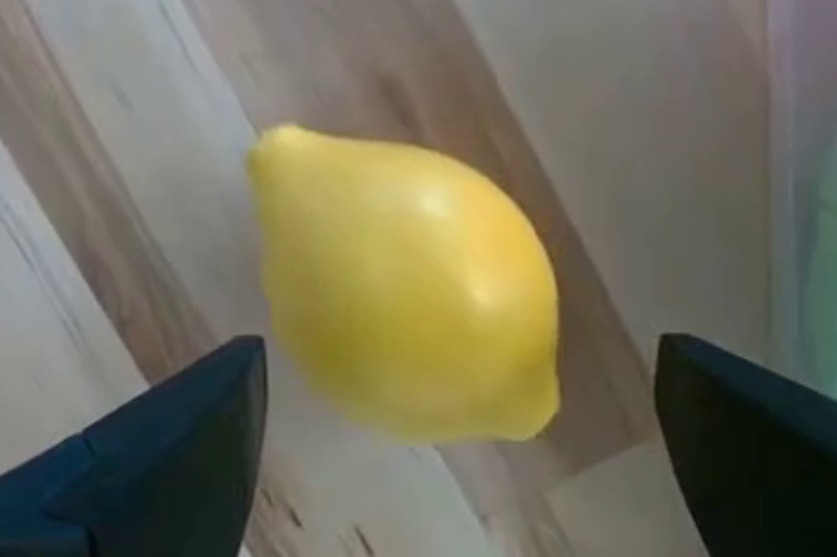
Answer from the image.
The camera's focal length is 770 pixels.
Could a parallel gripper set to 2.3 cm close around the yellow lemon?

No

